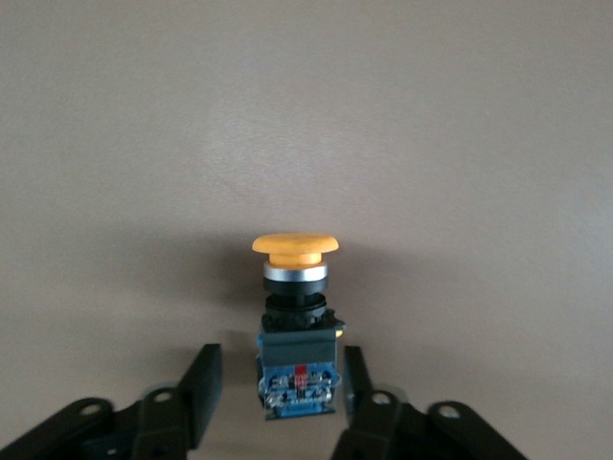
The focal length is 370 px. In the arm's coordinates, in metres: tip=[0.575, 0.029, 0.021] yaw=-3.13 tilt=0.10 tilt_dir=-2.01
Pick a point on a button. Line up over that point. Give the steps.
Button: at (295, 321)
Where the gripper would land: (284, 366)
Error right in the picture ≈ 0.005 m
Error up in the picture ≈ 0.020 m
Picture right, in the arm's axes = (cos(yaw), sin(yaw)) = (cos(-3.13), sin(-3.13)) = (-1.000, -0.012)
Picture up, in the arm's axes = (-sin(yaw), cos(yaw)) = (0.012, -1.000)
Move = error right * picture right + error up * picture up = 0.005 * (-1.000, -0.012) + 0.020 * (0.012, -1.000) = (-0.005, -0.020) m
New position = tip + move = (0.575, 0.029) + (-0.005, -0.020) = (0.570, 0.009) m
Distance to move = sqrt((-0.005)^2 + (-0.020)^2) = 0.021 m
Lined up to begin with (within 0.02 m)? 0.021 >= 0.02, so no
